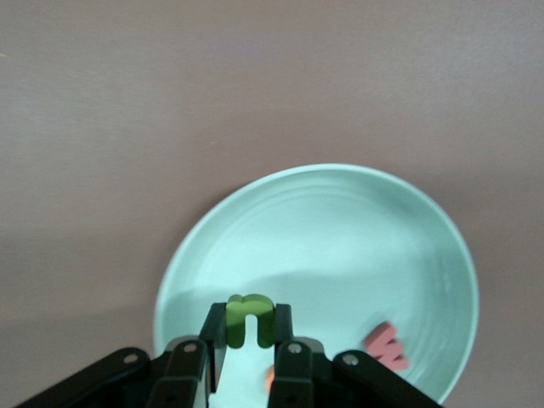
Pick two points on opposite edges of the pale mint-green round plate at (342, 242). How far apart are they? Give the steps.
True size ≈ 18.3 cm
Opposite edges: (180, 246), (477, 297)
Size in pixels = √((477 - 180)² + (297 - 246)²) = 301 px
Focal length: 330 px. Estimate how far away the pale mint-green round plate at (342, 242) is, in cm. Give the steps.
Depth = focal length · true size / size in pixels = 330 · 18.3 / 301 = 20.1 cm
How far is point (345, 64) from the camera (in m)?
0.201
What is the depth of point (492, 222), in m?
0.227
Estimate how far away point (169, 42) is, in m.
0.188
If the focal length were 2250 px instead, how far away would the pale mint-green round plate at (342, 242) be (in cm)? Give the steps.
Depth = focal length · true size / size in pixels = 2250 · 18.3 / 301 = 136.8 cm
